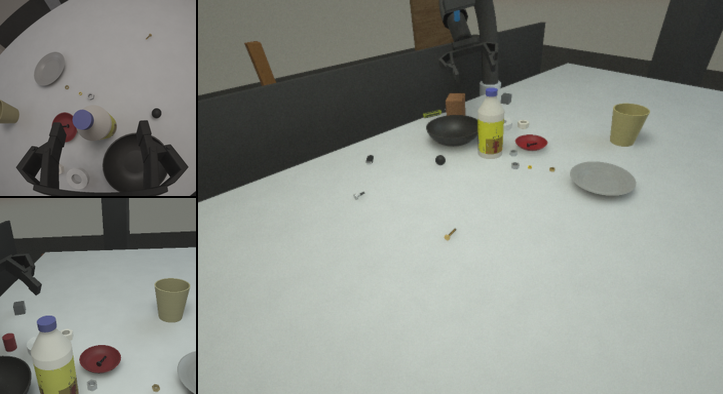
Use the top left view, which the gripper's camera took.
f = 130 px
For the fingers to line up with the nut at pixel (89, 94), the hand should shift 4.3 centimeters to the left.
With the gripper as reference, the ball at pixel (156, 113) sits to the right.
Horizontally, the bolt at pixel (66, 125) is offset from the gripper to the left.
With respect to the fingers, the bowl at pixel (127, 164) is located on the right.
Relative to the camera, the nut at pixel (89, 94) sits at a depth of 37.7 centimeters.
